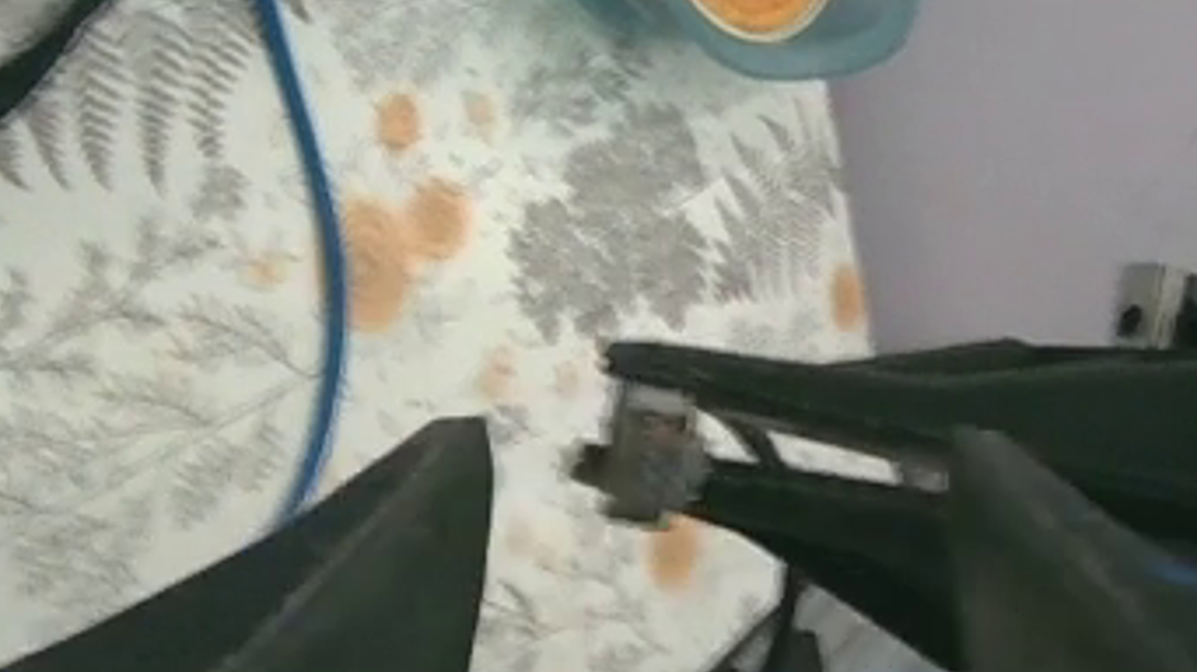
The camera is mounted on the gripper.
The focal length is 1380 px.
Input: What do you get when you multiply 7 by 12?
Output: Multiplying 7 by 12 gives 84.
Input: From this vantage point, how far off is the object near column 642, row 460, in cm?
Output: 16.6 centimetres.
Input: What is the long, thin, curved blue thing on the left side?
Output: A blue cord or cable
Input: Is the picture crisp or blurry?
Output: Rather blurry
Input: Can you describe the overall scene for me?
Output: The view looks down at a pale surface printed with grey leaves and ferns and marked with orange-brown spots. Dark gripper fingers reach in from the bottom, with a small grey object and some black parts between and behind them. A blue cord curves down the left side, and part of a teal object with something orange in it shows at the top.
